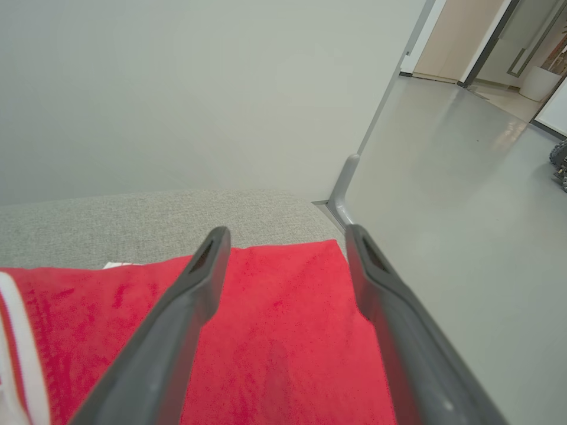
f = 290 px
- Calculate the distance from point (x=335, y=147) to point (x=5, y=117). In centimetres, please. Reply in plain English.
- Straight-line distance, point (x=335, y=147) to point (x=5, y=117): 64.9 cm.
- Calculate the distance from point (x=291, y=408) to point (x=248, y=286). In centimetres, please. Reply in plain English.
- Straight-line distance, point (x=291, y=408) to point (x=248, y=286): 7.6 cm.
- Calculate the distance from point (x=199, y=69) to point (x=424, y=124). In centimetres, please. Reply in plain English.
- Straight-line distance, point (x=199, y=69) to point (x=424, y=124): 202.8 cm.
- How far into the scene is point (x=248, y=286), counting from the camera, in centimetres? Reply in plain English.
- In this image, the depth of point (x=248, y=286) is roughly 19.8 cm.
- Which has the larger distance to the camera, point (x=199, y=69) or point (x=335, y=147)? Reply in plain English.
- Of point (x=199, y=69) and point (x=335, y=147), the one farther from the camera is point (x=335, y=147).
